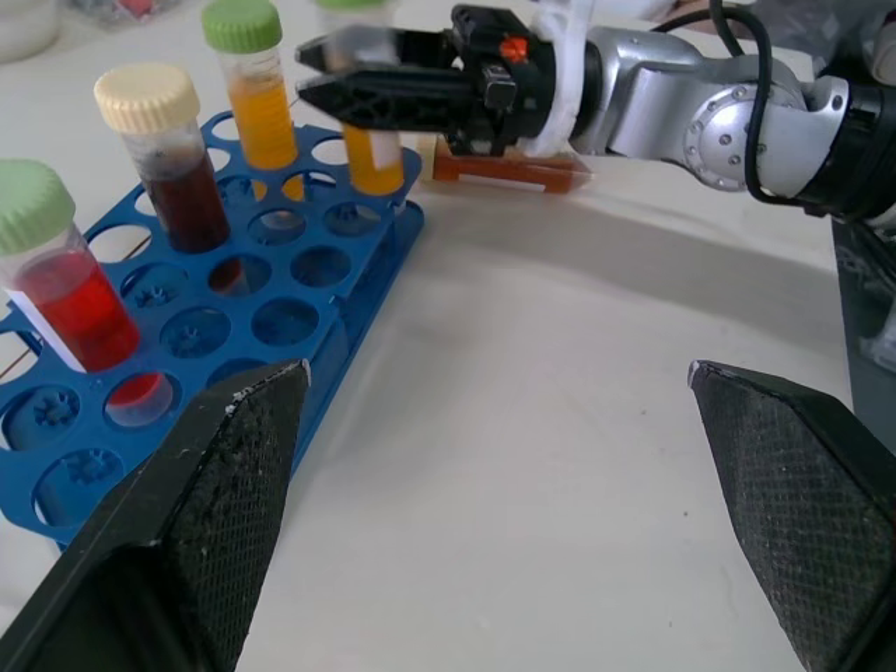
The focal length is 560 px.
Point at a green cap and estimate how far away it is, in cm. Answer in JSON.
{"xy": [35, 199], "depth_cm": 16.8}
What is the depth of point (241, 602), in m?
0.070
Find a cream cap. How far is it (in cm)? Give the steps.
Position in the image: (144, 98)
Endpoints: (99, 109), (192, 86)
Span in pixels = √((192 − 99)² + (109 − 86)²) = 96 px
Actual span ≈ 3.4 cm
Distance from the camera = focal length × actual span / span in pixels = 560 × 3.4 / 96 = 19.8 cm
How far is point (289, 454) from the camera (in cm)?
9.0
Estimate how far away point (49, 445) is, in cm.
19.9
